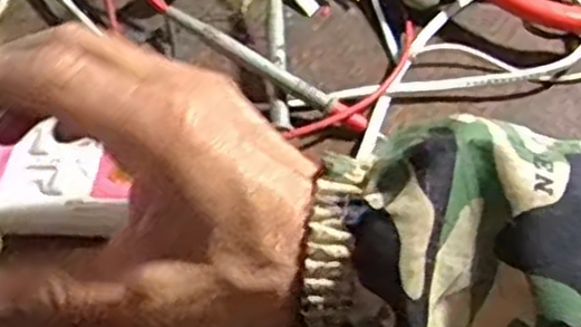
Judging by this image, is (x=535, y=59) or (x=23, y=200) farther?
(x=535, y=59)

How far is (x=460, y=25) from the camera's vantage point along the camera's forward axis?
0.464 m

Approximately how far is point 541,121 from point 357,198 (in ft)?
0.562

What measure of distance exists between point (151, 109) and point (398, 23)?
223 mm

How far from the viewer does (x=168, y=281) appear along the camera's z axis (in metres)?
0.280

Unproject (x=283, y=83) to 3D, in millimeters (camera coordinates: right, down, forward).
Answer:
(-3, -40, 416)

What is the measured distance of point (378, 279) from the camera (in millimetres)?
276

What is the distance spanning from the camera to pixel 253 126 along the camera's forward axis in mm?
295

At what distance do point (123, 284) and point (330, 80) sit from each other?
198 mm

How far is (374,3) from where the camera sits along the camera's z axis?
0.468 meters

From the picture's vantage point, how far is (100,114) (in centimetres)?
26.8

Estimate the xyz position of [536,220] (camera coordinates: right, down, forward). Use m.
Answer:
(0.084, 0.020, 0.281)

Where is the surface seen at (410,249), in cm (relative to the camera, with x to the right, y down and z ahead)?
(3.9, 2.8, 27.2)

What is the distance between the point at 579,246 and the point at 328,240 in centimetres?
8.5

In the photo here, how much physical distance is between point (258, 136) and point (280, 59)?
0.486ft

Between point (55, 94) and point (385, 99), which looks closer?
point (55, 94)

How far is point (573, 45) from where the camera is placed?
443mm

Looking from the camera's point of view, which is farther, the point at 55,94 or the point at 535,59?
the point at 535,59

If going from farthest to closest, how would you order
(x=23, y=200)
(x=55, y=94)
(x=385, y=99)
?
(x=385, y=99), (x=23, y=200), (x=55, y=94)

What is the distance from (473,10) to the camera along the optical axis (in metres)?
0.461

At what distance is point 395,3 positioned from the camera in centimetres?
45.9

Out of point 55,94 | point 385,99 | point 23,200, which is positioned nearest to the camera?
point 55,94

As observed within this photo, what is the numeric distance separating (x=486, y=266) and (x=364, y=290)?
0.043 meters
